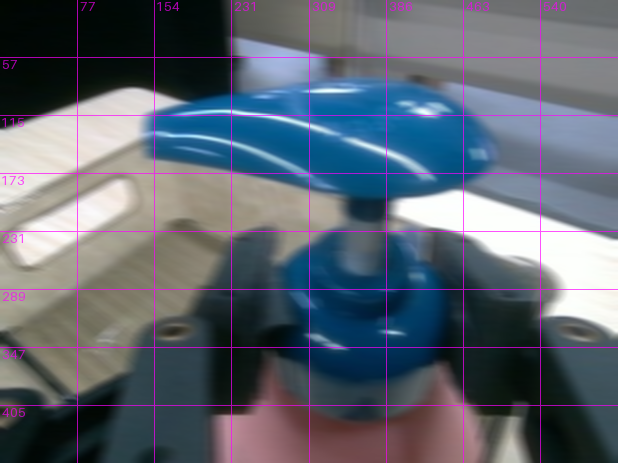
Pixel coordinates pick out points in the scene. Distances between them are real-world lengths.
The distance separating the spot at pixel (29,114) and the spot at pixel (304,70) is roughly 1.789 m.
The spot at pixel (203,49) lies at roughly 1.271 m from the camera.
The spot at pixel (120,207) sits 0.362 m from the camera.
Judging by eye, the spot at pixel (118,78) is 1.185 m from the camera.
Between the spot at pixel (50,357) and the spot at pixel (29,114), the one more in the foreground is the spot at pixel (50,357).
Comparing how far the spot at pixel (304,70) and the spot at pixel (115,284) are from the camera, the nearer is the spot at pixel (115,284).
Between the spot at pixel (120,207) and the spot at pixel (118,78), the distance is 0.996 m.
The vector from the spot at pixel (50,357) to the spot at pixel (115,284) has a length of 0.060 m.
